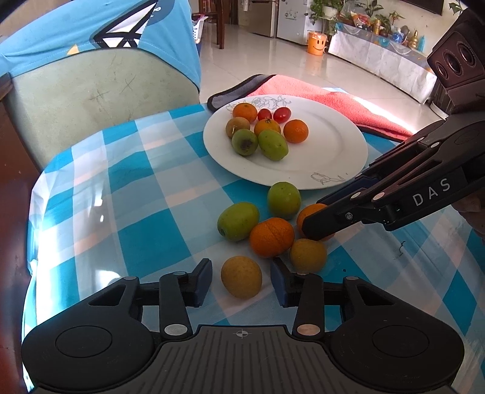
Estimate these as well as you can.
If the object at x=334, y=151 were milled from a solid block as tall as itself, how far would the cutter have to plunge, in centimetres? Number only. 1.3
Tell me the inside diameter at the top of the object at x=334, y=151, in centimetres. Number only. 18.5
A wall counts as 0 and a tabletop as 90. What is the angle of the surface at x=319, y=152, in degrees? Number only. 89
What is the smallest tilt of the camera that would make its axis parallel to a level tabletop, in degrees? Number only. 48
